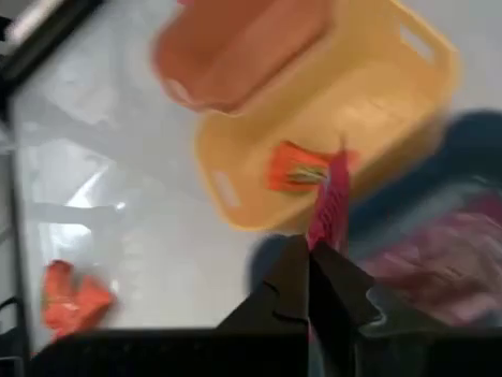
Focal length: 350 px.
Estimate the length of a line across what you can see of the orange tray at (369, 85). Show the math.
Actual size ≈ 15.5 cm
Opposite edges: (222, 215), (434, 32)
Apparent size = √((434 − 222)² + (215 − 32)²) = 280 px
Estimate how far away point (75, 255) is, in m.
0.350
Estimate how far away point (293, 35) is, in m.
0.301
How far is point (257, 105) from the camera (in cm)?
25.5
